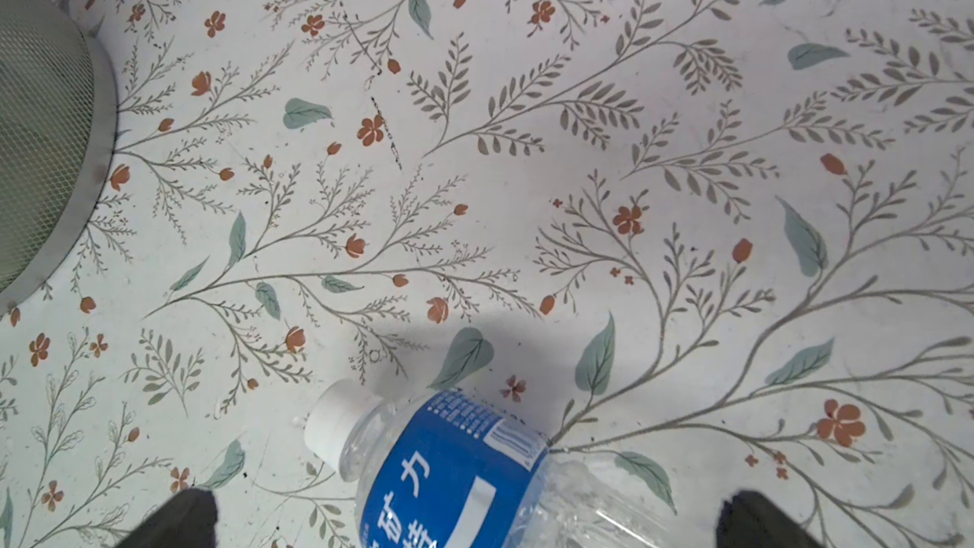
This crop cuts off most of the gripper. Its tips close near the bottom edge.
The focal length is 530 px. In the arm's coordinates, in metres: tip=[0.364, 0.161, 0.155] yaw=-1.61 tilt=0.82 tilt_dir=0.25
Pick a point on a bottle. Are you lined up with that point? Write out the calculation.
Bottle: pixel (464, 546)
Where the gripper would land if lowered vertically: (573, 459)
Gap right in the picture: about -0.027 m
Gap up in the picture: about -0.020 m
Picture right, in the arm's axes = (cos(yaw), sin(yaw)) = (cos(-1.61), sin(-1.61)) = (-0.039, -0.999)
Picture up, in the arm's axes = (-sin(yaw), cos(yaw)) = (0.999, -0.039)
Move = gap right * picture right + gap up * picture up = -0.027 * (-0.039, -0.999) + (-0.020) * (0.999, -0.039) = (-0.019, 0.028) m
New position = tip + move = (0.364, 0.161) + (-0.019, 0.028) = (0.345, 0.189) m
Distance to move = sqrt((-0.019)^2 + 0.028^2) = 0.034 m
Lined up (within 0.02 m)? 0.034 >= 0.02, so no
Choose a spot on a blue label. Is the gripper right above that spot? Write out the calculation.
Blue label: pixel (464, 461)
Where the gripper would land if lowered vertically: (573, 459)
Gap right in the picture: about -0.029 m
Gap up in the picture: about 0.003 m
Picture right, in the arm's axes = (cos(yaw), sin(yaw)) = (cos(-1.61), sin(-1.61)) = (-0.039, -0.999)
Picture up, in the arm's axes = (-sin(yaw), cos(yaw)) = (0.999, -0.039)
Move = gap right * picture right + gap up * picture up = -0.029 * (-0.039, -0.999) + 0.003 * (0.999, -0.039) = (0.004, 0.029) m
New position = tip + move = (0.364, 0.161) + (0.004, 0.029) = (0.368, 0.190) m
Distance to move = sqrt(0.004^2 + 0.029^2) = 0.029 m
Lined up (within 0.02 m)? 0.029 >= 0.02, so no
